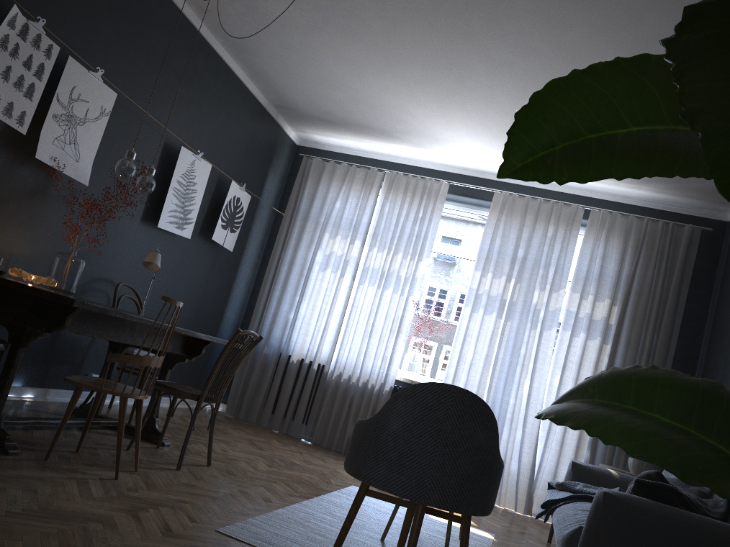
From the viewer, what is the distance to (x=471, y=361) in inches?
229

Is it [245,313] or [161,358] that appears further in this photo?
[245,313]

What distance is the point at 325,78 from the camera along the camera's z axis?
5297 mm

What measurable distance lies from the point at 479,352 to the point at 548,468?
1.15 meters

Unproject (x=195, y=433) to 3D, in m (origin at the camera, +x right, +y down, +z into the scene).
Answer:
(-1.25, 1.18, 4.69)

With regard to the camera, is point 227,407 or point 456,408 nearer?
point 456,408

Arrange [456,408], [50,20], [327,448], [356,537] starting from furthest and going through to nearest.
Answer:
[327,448], [50,20], [356,537], [456,408]

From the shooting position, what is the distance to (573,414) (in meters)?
0.51

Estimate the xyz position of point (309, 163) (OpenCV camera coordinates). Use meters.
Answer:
(-0.59, -1.15, 6.73)

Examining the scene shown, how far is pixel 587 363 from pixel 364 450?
11.7ft

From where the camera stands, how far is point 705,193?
538cm

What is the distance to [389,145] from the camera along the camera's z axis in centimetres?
638

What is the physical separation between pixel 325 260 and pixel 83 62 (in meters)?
2.99

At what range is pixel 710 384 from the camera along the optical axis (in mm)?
509

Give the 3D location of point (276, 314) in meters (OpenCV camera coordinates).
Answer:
(-0.90, 0.41, 6.42)

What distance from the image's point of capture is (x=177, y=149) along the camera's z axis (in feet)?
16.6

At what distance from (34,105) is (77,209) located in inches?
31.5

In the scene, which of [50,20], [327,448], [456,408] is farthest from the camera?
[327,448]

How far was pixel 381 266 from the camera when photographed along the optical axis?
20.5ft

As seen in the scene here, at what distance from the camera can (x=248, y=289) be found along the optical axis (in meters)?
6.70

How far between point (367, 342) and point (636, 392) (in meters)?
5.57

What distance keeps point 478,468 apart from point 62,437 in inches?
88.7

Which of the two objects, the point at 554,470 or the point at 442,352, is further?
the point at 442,352
